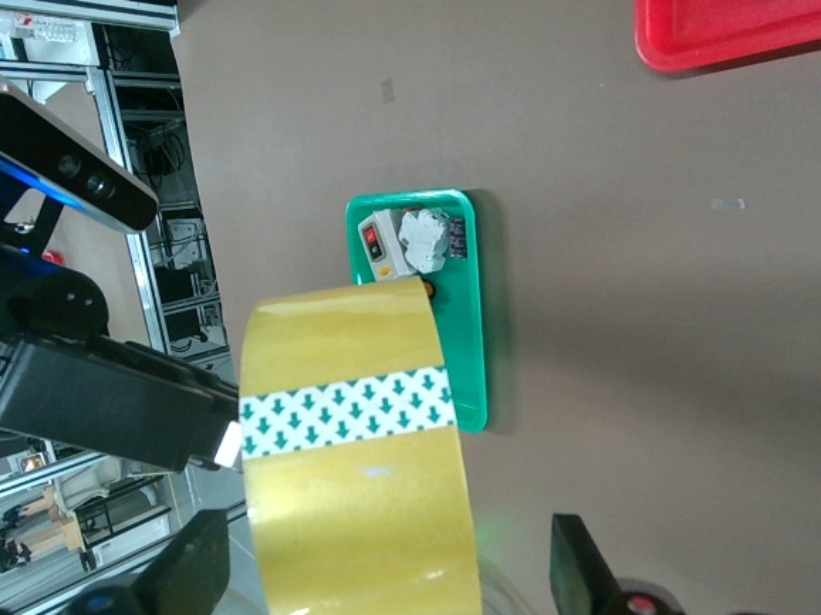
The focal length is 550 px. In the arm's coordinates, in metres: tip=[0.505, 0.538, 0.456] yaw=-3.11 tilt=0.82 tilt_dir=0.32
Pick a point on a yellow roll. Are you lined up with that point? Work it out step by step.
Yellow roll: at (360, 512)
Where the gripper would land, going straight down: (394, 526)
Gap right in the picture ~ 0.012 m, after correcting for the viewing angle (in raw pixels, the point is left of the landing spot)
Gap up in the picture ~ 0.024 m
Picture right, in the arm's axes = (cos(yaw), sin(yaw)) = (cos(-3.11), sin(-3.11)) = (-1.000, -0.032)
Picture up, in the arm's axes = (-sin(yaw), cos(yaw)) = (0.032, -1.000)
Move = gap right * picture right + gap up * picture up = 0.012 * (-1.000, -0.032) + 0.024 * (0.032, -1.000) = (-0.011, -0.024) m
Target = tip + move = (0.505, 0.538) + (-0.011, -0.024) = (0.494, 0.514) m
Distance to move = sqrt((-0.011)**2 + (-0.024)**2) = 0.026 m
Lined up (within 0.02 m)? 0.026 >= 0.02, so no
